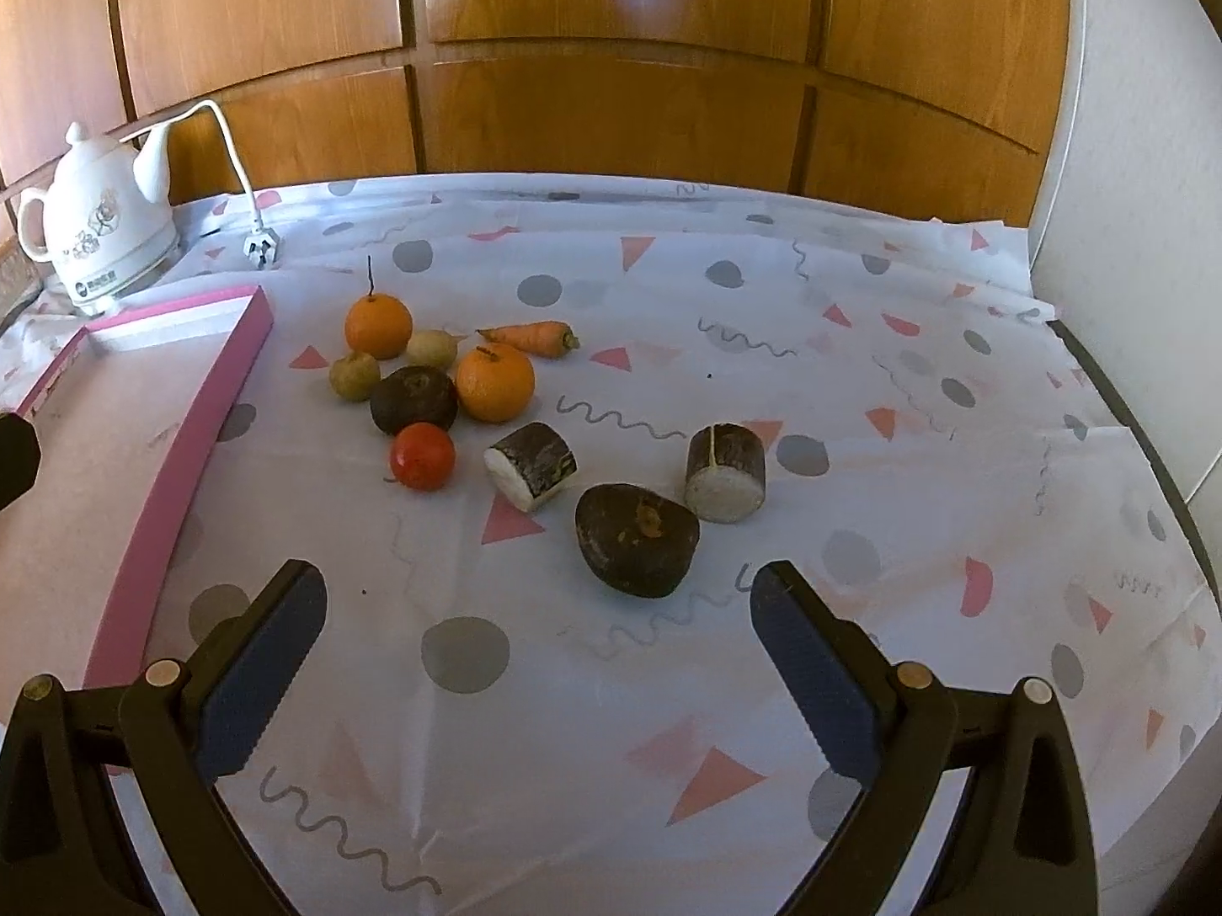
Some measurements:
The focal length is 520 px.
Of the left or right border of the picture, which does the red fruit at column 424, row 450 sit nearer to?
left
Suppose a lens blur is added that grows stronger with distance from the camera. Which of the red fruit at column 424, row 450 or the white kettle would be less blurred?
the red fruit
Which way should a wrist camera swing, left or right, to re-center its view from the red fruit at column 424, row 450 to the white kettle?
left
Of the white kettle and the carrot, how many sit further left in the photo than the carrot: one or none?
one
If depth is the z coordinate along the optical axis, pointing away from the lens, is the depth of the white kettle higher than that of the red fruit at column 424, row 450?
yes
